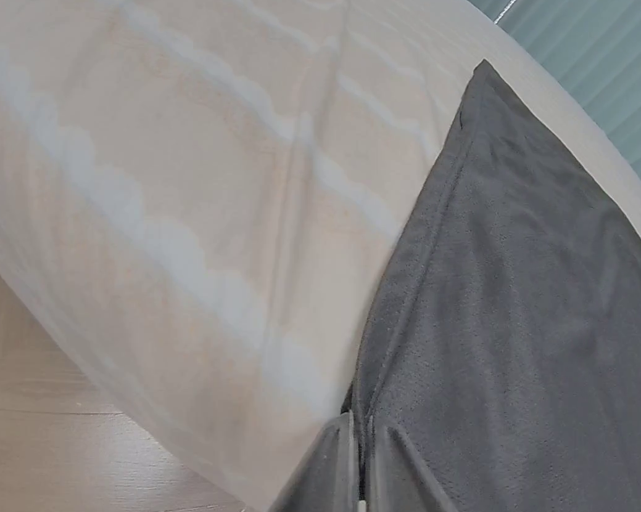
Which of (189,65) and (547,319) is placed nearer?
(189,65)

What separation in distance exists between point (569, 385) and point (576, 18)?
169.0 cm

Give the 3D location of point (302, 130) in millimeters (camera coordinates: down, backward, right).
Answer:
(-56, -138, -9)

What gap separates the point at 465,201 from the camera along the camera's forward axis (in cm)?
17.8

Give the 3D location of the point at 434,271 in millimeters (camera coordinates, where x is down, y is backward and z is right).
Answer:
(7, -142, 52)

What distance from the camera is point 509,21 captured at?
1.131 meters

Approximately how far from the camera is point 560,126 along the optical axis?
1.387 feet

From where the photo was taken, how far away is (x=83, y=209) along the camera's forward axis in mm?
98

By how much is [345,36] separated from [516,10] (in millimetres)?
1564

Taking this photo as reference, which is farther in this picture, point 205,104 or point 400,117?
point 400,117

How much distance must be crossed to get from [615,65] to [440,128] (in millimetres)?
1631

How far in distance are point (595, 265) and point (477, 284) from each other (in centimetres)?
18.3

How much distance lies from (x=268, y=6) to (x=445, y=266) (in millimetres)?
213

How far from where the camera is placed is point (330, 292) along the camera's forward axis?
110mm

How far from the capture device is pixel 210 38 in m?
0.148

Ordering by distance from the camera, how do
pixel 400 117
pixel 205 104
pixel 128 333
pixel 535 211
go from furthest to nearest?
pixel 535 211 > pixel 400 117 > pixel 205 104 > pixel 128 333

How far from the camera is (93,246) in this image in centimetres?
9.8

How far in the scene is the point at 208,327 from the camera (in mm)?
97

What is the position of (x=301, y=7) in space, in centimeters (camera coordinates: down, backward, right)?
(-19.5, -21.4, -1.9)

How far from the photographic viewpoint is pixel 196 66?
0.134 meters

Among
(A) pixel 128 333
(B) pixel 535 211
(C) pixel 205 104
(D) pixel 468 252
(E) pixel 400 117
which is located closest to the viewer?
(A) pixel 128 333

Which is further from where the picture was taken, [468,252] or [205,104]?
[468,252]

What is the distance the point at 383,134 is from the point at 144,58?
12.6 cm
